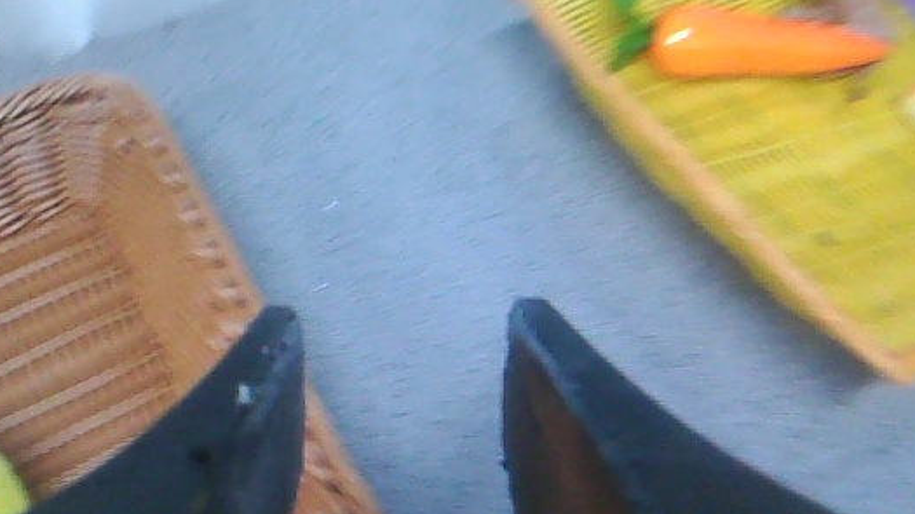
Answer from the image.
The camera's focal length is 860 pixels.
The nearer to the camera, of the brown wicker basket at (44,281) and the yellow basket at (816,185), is the brown wicker basket.
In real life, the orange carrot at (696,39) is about 14.0 centimeters long.
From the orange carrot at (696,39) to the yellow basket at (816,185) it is 10.3 centimeters.
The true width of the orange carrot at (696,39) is 3.4 centimeters.
